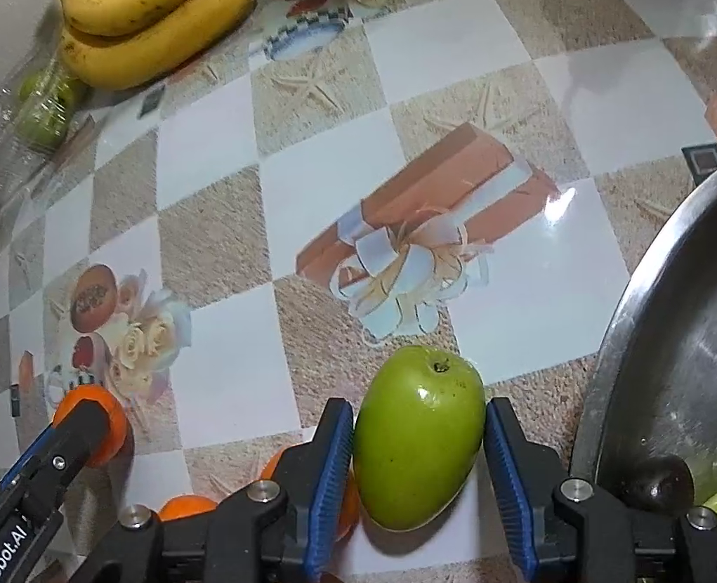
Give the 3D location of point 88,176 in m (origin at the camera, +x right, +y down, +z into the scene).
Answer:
(-0.196, -0.081, 0.257)

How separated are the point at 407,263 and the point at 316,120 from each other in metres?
0.085

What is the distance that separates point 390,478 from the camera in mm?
107

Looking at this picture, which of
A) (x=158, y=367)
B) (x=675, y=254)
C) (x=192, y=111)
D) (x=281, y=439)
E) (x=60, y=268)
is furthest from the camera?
(x=60, y=268)

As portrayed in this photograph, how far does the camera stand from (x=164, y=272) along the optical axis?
0.676ft

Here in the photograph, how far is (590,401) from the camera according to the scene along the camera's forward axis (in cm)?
9.9

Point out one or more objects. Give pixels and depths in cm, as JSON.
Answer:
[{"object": "steel bowl", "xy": [634, 309], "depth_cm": 10.0}, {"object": "green oval fruit", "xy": [416, 435], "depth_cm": 10.5}]

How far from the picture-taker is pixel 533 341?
139mm

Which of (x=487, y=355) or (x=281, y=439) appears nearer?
(x=487, y=355)

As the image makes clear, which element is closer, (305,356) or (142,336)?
(305,356)

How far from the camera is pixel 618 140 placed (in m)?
0.138

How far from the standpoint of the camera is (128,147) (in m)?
0.243

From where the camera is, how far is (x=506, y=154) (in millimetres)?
154

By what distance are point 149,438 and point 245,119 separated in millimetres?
169

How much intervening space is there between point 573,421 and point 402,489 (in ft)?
0.214

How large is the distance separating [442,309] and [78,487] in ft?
0.807

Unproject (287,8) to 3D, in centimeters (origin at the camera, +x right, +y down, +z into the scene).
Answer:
(-5.0, -17.5, 22.4)

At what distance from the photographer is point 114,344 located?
212 mm
